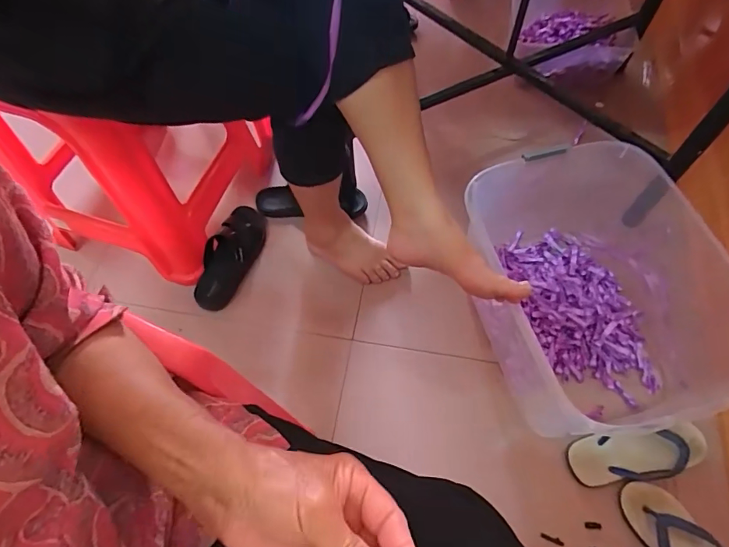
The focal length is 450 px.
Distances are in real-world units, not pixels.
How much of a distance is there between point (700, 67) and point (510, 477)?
1091mm

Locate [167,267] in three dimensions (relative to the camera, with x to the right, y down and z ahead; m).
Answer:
(-0.411, -0.012, 0.941)

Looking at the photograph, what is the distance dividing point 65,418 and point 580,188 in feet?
3.512

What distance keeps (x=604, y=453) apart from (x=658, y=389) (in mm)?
165

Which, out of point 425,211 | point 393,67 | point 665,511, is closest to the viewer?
point 393,67

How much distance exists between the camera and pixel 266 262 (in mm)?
963

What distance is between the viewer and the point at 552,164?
1.045 m

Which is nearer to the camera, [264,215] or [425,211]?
[425,211]

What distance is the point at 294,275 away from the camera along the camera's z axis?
3.151ft

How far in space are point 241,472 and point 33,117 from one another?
0.676 meters

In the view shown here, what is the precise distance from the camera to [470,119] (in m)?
1.072

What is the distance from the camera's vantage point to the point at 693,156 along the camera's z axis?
802 millimetres

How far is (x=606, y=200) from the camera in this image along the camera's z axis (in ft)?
3.340

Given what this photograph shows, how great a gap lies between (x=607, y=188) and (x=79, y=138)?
1033 mm

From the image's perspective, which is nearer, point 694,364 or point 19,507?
point 19,507

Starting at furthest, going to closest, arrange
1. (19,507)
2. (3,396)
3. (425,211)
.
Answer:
(425,211), (19,507), (3,396)

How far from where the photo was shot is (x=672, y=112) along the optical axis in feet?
3.745

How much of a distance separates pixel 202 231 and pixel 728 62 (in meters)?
1.268

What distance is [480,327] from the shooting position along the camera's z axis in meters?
0.888

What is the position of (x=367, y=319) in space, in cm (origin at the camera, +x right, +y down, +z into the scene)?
(0.6, 9.6, 92.8)

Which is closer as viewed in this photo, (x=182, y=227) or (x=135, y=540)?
(x=135, y=540)

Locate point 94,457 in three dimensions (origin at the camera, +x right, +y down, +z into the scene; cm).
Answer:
(-20.2, 13.7, 33.7)

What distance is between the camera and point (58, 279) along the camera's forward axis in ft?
0.997
